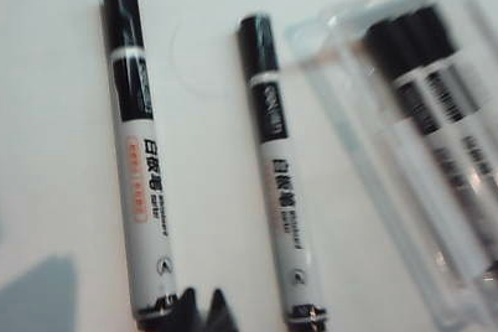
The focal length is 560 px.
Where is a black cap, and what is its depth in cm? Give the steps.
Location: (258, 48)
Endpoints: (241, 48), (272, 42)
Span in the image = sqrt((272 - 241)**2 + (48 - 42)**2) = 32 px
Physical span ~ 1.5 cm
Depth = focal length * physical span / span in the image = 560 * 1.5 / 32 = 26.2 cm
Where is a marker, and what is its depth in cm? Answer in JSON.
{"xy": [304, 314], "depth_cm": 22.4}
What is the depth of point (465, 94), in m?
0.30
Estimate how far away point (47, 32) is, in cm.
24.4
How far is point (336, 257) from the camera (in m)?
0.25
